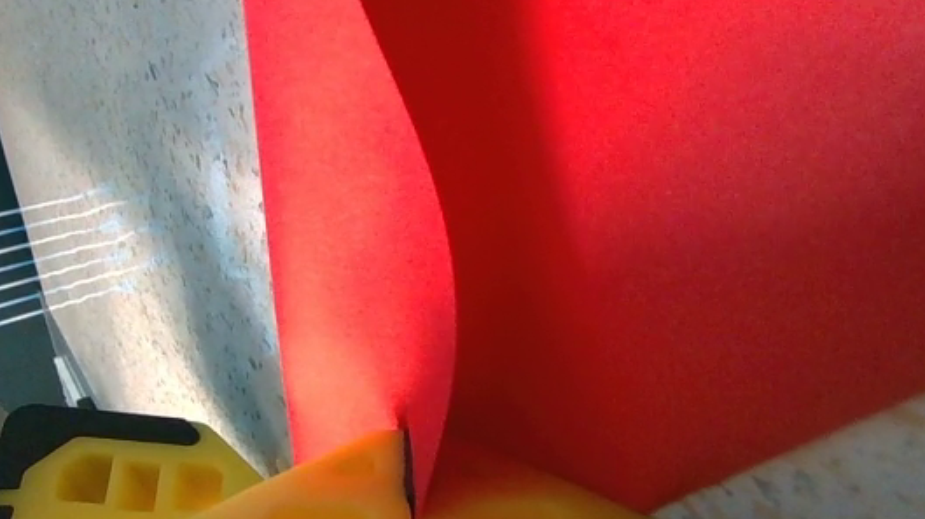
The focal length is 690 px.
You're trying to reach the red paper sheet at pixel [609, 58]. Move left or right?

right

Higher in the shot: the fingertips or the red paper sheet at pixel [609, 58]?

the red paper sheet at pixel [609, 58]

